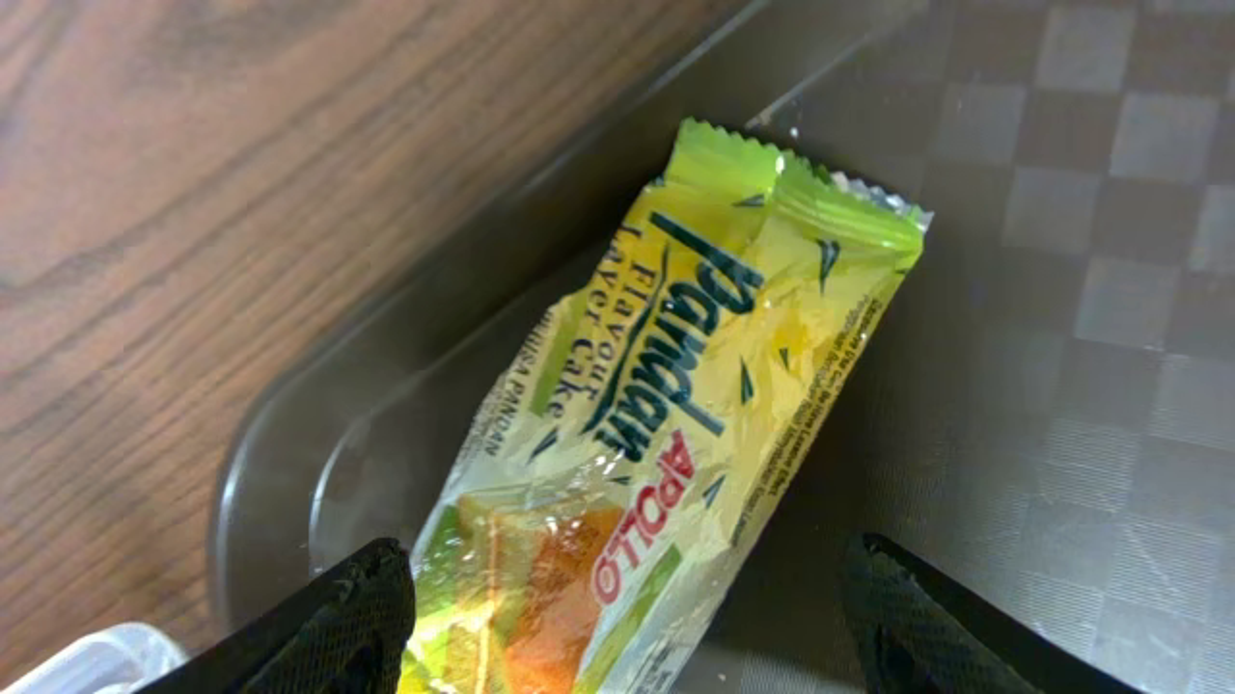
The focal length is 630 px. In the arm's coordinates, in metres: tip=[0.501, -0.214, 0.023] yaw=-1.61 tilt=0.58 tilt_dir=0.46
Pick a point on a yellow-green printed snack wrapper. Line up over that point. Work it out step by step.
Yellow-green printed snack wrapper: pixel (658, 403)
Spot straight below the gripper: (634, 553)
Gap right in the picture ~ 0.004 m
Gap up in the picture ~ 0.025 m
Picture right, in the arm's axes = (cos(yaw), sin(yaw)) = (cos(-1.61), sin(-1.61)) = (-0.039, -0.999)
Picture up, in the arm's axes = (-sin(yaw), cos(yaw)) = (0.999, -0.039)
Move = gap right * picture right + gap up * picture up = 0.004 * (-0.039, -0.999) + 0.025 * (0.999, -0.039) = (0.025, -0.005) m
New position = tip + move = (0.501, -0.214) + (0.025, -0.005) = (0.526, -0.219) m
Distance to move = sqrt(0.025**2 + (-0.005)**2) = 0.025 m
Lined up already (within 0.02 m)? 0.025 >= 0.02, so no
